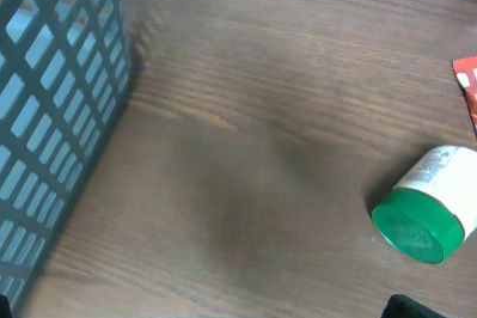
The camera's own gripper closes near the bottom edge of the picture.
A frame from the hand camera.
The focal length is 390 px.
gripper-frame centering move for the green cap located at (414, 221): right 6.8 inches, down 3.6 inches
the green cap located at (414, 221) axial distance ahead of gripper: 7.3 inches
